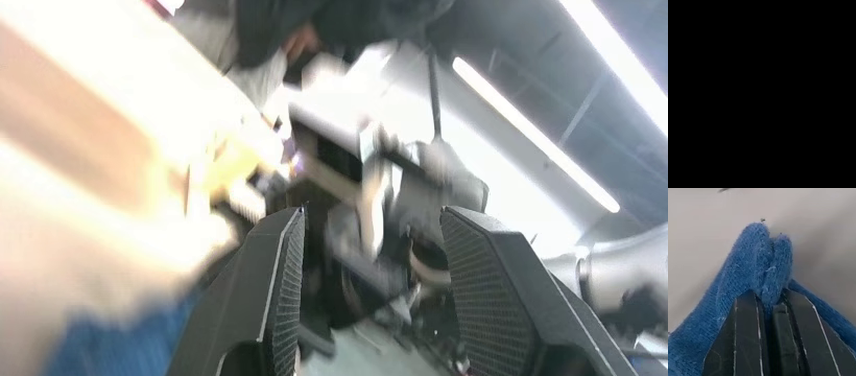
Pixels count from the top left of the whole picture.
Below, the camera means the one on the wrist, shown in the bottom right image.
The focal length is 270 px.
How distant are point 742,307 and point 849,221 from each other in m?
0.100

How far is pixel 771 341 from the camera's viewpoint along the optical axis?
7.3cm

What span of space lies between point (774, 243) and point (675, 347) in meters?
0.058

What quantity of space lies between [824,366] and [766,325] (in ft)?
0.078

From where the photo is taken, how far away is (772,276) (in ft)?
0.299

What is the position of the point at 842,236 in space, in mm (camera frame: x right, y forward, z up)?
(44, 150, 25)

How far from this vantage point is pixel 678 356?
10.8 cm

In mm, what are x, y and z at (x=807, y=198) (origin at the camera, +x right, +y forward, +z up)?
(27, 163, 50)

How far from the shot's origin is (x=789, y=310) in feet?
0.270

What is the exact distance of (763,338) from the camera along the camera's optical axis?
0.225ft

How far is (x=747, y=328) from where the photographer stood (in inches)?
2.77

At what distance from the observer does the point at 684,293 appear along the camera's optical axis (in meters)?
0.158

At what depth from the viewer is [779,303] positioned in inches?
3.50

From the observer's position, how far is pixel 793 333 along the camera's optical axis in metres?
0.072

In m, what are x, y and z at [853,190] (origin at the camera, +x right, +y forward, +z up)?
(0.053, 0.160, 0.054)
